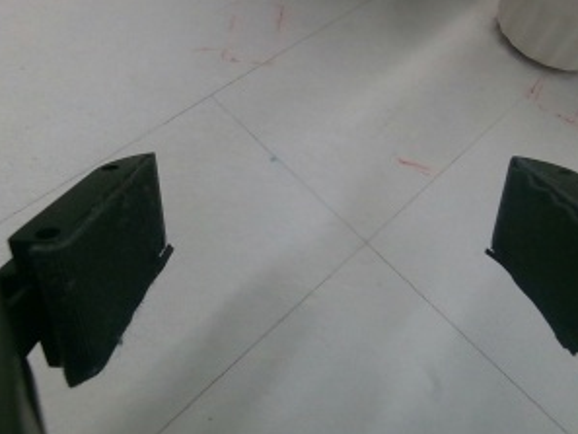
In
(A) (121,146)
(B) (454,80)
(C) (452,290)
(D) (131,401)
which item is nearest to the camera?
(D) (131,401)

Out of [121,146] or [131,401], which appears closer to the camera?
[131,401]

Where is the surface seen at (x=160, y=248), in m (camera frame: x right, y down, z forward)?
(-0.030, 0.007, 0.099)

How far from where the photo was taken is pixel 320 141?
0.174 metres

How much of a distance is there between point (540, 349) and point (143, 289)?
0.128 meters

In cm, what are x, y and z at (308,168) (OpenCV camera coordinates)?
(0.8, -1.9, 16.7)

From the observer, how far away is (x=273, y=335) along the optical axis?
0.443 feet

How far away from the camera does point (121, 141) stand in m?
0.168

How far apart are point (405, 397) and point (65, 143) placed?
0.154 metres

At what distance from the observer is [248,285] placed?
0.143 metres

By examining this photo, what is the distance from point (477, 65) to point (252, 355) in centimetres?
17.0

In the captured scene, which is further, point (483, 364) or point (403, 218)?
point (403, 218)

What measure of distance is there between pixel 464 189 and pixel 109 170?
5.24 inches

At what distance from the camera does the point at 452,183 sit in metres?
0.168

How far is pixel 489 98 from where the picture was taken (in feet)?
0.627

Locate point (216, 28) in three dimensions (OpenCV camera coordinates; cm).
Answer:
(-3.4, -9.0, 20.1)

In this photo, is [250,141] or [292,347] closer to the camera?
[292,347]

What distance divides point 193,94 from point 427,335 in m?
0.133

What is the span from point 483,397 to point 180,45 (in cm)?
18.6

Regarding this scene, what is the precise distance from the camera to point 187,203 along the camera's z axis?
0.513 feet

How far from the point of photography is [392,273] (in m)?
0.148

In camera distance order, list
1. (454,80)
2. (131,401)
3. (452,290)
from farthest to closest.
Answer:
(454,80)
(452,290)
(131,401)

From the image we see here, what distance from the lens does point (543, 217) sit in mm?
80
